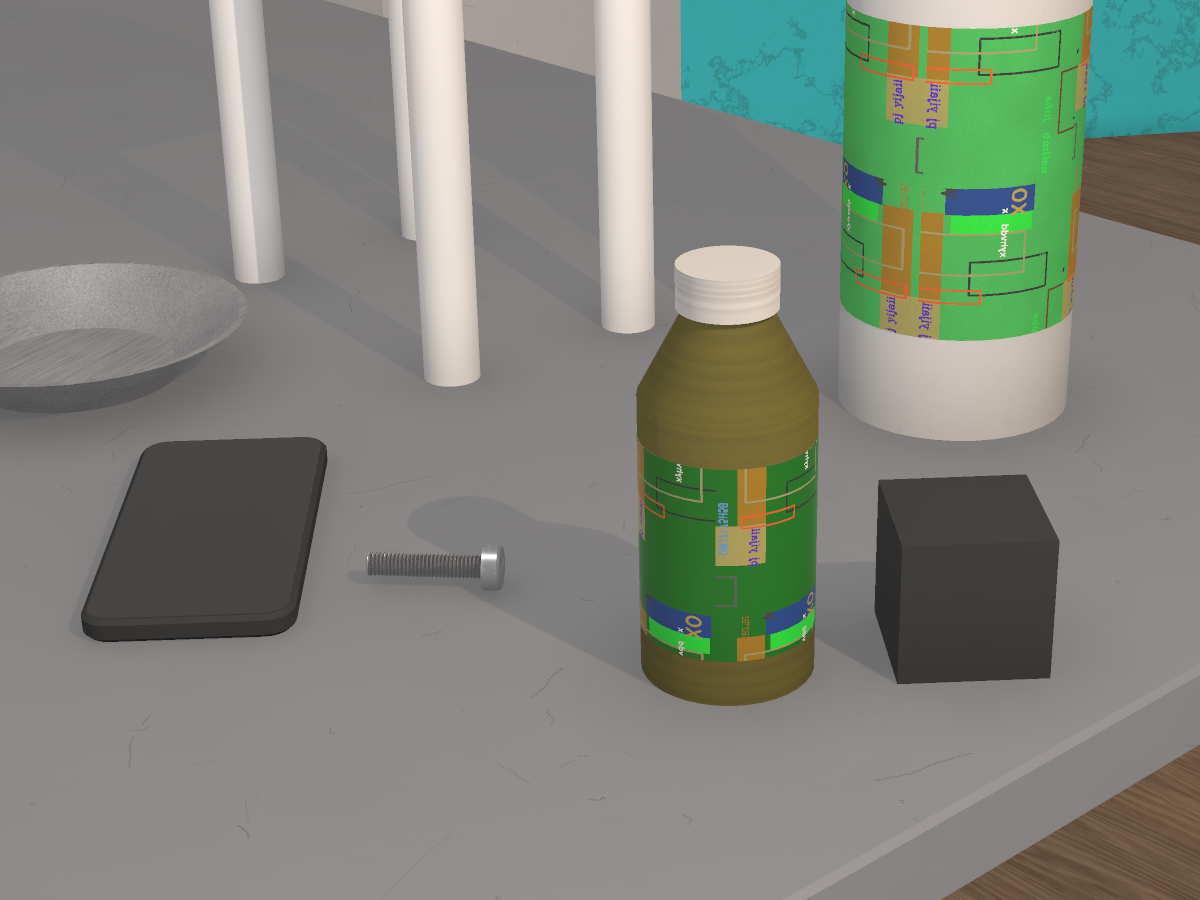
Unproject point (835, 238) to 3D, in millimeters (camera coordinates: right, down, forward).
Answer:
(110, -99, 1050)

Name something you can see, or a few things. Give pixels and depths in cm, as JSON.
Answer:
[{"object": "bottle", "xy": [727, 489], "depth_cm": 63.8}, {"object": "bolt", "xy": [443, 565], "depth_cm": 73.5}]

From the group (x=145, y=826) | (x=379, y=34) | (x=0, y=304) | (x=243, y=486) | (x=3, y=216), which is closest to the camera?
(x=145, y=826)

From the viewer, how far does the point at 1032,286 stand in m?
0.82

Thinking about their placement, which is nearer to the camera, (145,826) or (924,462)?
(145,826)

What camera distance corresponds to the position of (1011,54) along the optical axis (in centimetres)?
77.8

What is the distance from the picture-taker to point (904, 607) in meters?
0.67

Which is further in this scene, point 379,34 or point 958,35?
point 379,34

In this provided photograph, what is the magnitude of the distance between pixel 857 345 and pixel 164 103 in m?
0.59

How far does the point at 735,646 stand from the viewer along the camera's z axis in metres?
0.66

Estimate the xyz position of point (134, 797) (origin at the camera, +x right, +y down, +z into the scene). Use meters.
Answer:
(-0.130, 0.097, 0.629)

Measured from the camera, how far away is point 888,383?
0.84 m

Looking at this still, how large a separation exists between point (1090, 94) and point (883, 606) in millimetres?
3087

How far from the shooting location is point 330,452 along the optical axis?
2.759 feet

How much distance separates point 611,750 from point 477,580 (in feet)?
0.38

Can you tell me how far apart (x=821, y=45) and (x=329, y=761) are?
302.2 cm

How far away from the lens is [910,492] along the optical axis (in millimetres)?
690

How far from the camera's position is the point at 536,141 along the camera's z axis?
120.5cm
